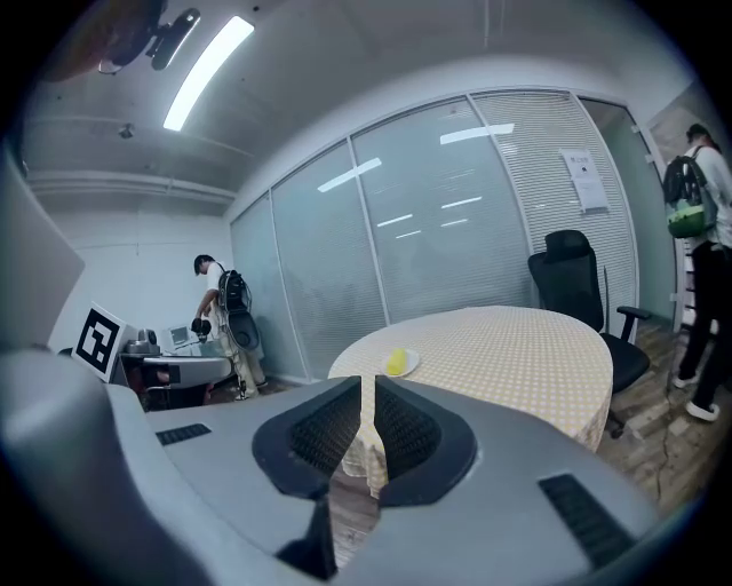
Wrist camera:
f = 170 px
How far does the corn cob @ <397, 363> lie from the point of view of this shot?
1.6 feet
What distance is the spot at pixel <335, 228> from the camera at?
4.6 feet
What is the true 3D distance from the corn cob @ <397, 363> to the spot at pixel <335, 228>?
4.1 feet
